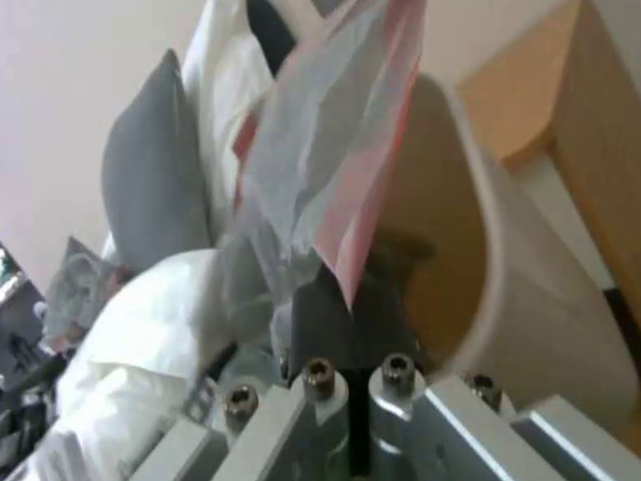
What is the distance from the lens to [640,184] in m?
0.531

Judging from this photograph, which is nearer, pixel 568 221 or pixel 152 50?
pixel 568 221

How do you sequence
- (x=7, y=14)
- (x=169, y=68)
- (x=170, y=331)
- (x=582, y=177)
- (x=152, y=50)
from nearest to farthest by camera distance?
(x=582, y=177)
(x=170, y=331)
(x=169, y=68)
(x=152, y=50)
(x=7, y=14)

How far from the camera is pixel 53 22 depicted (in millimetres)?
1373

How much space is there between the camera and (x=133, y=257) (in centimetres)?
81.6

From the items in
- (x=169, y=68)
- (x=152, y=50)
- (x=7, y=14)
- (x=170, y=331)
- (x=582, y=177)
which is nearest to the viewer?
(x=582, y=177)

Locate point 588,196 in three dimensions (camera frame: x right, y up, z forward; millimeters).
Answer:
(279, 35, 420)

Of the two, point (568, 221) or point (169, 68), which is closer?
point (568, 221)

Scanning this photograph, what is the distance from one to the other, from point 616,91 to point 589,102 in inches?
4.79

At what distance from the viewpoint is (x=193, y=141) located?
828 mm

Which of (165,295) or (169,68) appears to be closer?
(165,295)

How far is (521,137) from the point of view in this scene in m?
0.414

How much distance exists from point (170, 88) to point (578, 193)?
27.55 inches

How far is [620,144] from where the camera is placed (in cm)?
51.7

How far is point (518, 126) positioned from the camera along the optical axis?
1.431 ft

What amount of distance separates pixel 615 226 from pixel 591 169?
0.056 metres

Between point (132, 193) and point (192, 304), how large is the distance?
39.3 cm

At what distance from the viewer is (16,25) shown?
1527 millimetres

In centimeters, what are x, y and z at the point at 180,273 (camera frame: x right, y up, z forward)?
(-18.3, -3.2, 51.5)

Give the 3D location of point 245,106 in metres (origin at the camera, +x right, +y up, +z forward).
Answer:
(-0.154, 0.207, 0.816)

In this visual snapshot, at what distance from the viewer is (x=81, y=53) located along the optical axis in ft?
4.486

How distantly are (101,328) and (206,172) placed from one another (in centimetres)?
32.9

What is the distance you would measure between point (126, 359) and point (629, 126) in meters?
0.735
